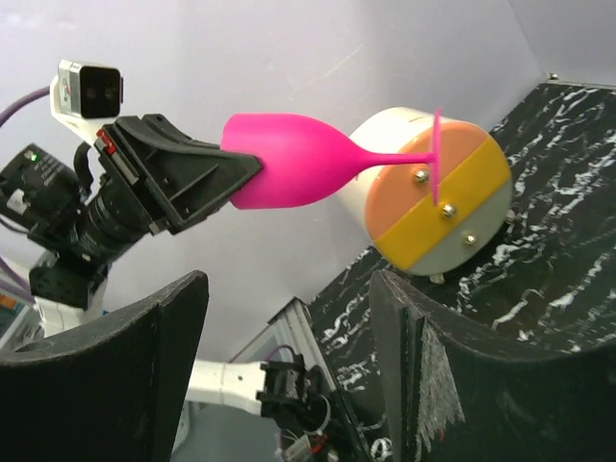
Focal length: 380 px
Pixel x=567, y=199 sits 58.8 centimeters from the camera.
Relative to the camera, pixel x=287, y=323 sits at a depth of 88.0 centimeters.
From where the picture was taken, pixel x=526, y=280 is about 55.3 centimeters away.
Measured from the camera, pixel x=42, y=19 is 55.6 centimeters away.
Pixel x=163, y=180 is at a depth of 30.5 centimeters.
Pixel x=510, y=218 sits 62.7 centimeters from the camera.
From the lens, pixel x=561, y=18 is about 67.4 centimeters away.
